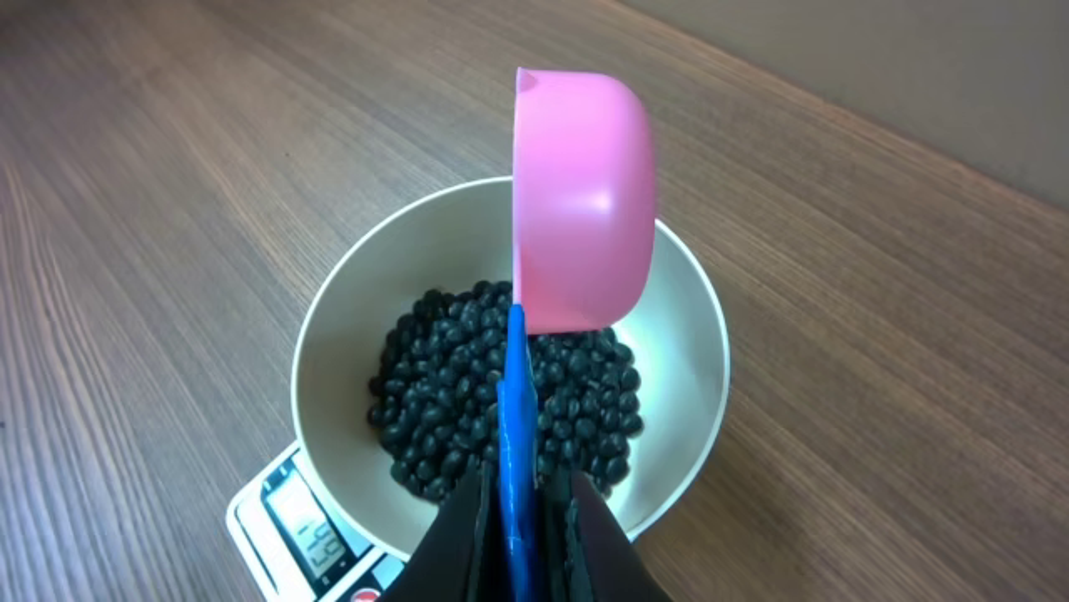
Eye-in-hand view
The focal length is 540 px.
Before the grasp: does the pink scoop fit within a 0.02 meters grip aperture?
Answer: no
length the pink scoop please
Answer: Best guess, 0.069 meters.
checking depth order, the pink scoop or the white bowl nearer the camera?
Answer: Pretty sure it's the pink scoop.
